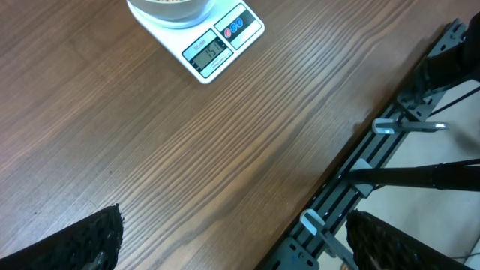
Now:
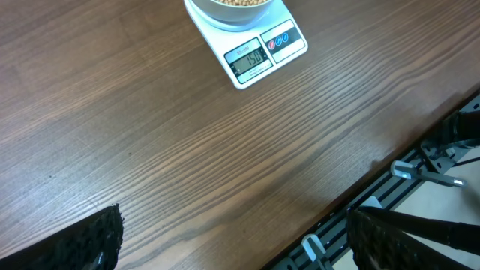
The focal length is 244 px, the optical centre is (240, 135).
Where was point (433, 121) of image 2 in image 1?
[405, 72]
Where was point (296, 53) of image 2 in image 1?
[254, 35]
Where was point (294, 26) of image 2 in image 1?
[246, 9]
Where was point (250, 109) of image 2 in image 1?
[221, 101]
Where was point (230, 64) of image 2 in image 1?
[190, 61]
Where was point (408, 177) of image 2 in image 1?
[391, 132]
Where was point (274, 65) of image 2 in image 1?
[235, 52]
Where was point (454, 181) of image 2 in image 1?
[435, 125]
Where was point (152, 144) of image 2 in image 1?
[131, 157]
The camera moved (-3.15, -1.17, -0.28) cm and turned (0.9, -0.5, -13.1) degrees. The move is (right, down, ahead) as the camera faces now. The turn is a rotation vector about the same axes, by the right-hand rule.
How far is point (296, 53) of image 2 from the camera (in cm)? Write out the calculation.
Same point in image 1: (254, 35)
Lens distortion: small
With the camera's turn undone = (254, 35) rotated by (-0.9, 0.5, 13.1) degrees = (278, 45)
Shift in x = 278 - 296 = -18 px
Pixels from centre = 278 - 240 = 38 px
Depth = (focal length * move right - pixels from centre * move ahead) / shift = (244 * (-3.15) - 38 * (-0.28)) / (-18) = (-768.6 - (-10.64)) / (-18) = -757.96 / (-18) = 42.1 cm
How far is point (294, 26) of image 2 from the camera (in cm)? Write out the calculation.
Same point in image 1: (246, 9)
Lens distortion: small
With the camera's turn undone = (246, 9) rotated by (-0.9, 0.5, 13.1) degrees = (276, 19)
Shift in x = 276 - 294 = -18 px
Pixels from centre = 276 - 240 = 36 px
Depth = (focal length * move right - pixels from centre * move ahead) / shift = (244 * (-3.15) - 36 * (-0.28)) / (-18) = (-768.6 - (-10.08)) / (-18) = -758.52 / (-18) = 42.1 cm
